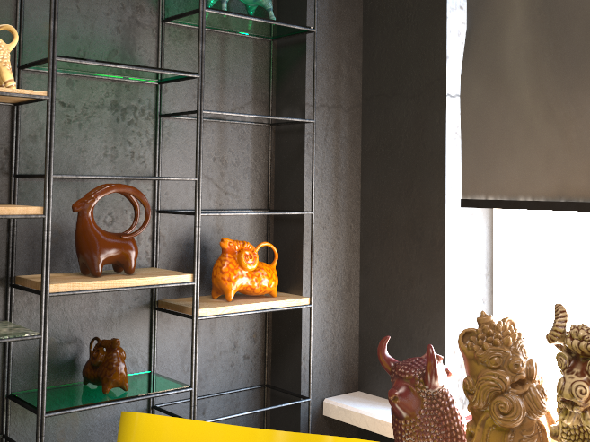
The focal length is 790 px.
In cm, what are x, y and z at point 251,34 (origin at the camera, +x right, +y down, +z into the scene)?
(-17, -72, 301)

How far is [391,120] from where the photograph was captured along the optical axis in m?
3.04

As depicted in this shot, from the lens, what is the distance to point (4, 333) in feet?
7.49

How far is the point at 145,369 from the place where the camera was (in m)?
2.81

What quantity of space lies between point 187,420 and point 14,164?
1.18 meters

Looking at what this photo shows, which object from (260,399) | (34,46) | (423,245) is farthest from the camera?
(260,399)

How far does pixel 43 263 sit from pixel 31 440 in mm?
642

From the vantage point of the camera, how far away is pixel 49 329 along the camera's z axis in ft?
8.48

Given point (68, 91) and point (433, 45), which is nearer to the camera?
point (68, 91)

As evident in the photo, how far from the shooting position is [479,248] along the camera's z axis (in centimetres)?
298

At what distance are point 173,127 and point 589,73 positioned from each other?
1.41 metres

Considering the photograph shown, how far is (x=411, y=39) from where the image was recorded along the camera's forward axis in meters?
2.95

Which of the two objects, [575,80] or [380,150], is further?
[380,150]

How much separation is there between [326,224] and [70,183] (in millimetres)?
979

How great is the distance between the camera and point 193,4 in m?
2.85

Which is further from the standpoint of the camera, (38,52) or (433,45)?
(433,45)

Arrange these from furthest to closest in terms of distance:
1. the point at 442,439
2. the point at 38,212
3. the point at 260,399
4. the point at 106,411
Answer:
the point at 260,399
the point at 106,411
the point at 38,212
the point at 442,439

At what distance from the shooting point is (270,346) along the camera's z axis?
3155 mm

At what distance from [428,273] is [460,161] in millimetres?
423

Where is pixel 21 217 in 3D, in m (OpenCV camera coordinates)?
(-0.76, -0.01, 2.23)

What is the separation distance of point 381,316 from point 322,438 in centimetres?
157

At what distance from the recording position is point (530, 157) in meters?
2.56

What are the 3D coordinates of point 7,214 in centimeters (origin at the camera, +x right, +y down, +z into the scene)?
(-79, -2, 221)
